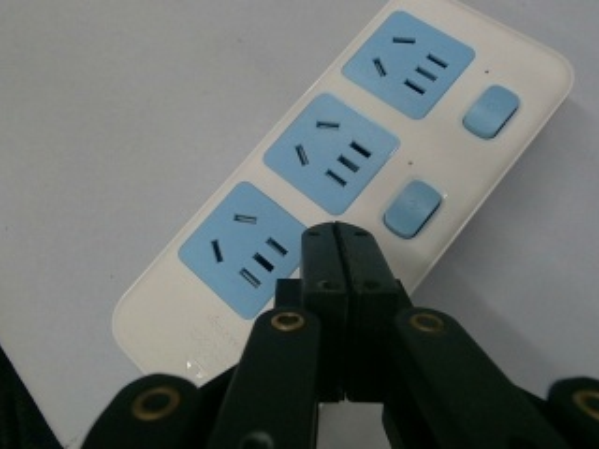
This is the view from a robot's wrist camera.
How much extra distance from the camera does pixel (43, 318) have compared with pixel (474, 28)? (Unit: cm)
2.3cm
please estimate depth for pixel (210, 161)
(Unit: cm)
17.2cm
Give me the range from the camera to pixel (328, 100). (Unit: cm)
13.9cm
